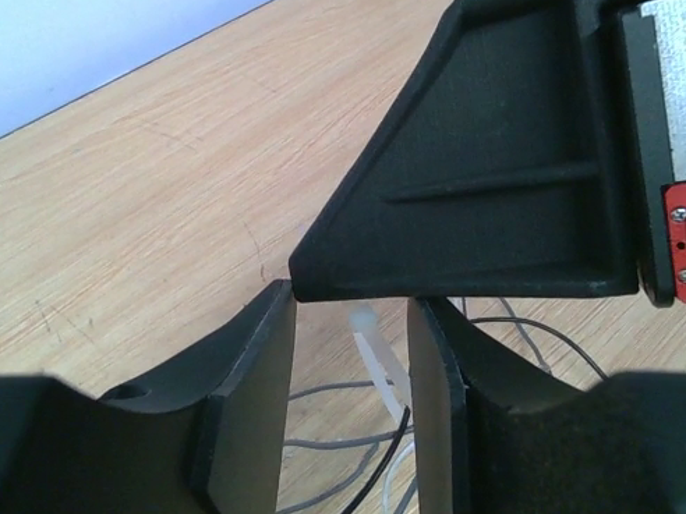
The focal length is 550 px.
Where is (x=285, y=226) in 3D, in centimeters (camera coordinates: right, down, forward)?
(-4.2, -2.3, 39.8)

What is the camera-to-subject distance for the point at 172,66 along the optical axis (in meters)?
0.569

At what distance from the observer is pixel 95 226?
422 mm

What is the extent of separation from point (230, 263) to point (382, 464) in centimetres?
17.3

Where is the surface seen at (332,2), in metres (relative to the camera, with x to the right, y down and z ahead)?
(-0.012, -0.297, 0.620)

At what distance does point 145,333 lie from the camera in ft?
1.154

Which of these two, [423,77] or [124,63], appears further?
[124,63]

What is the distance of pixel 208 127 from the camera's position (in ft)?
1.607

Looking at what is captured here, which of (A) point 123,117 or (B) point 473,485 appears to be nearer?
(B) point 473,485

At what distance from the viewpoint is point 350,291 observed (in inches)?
5.40

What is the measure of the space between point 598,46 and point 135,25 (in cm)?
60.9

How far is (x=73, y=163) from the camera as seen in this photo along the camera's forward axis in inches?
18.82

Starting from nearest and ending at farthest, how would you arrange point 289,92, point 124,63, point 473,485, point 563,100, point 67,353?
point 473,485, point 563,100, point 67,353, point 289,92, point 124,63

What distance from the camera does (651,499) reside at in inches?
1.32

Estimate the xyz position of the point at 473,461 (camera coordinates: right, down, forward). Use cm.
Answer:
(1.6, 2.5, 6.7)

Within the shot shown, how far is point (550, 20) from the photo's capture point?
4.09 inches

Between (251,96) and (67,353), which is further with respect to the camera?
(251,96)

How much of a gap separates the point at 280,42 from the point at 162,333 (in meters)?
0.361

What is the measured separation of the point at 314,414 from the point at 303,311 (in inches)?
2.75

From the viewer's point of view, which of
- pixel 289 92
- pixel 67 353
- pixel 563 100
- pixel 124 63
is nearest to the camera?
pixel 563 100

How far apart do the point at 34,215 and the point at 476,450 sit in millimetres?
463

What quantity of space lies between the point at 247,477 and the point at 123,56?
619 mm

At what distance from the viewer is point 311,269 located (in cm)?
14.0
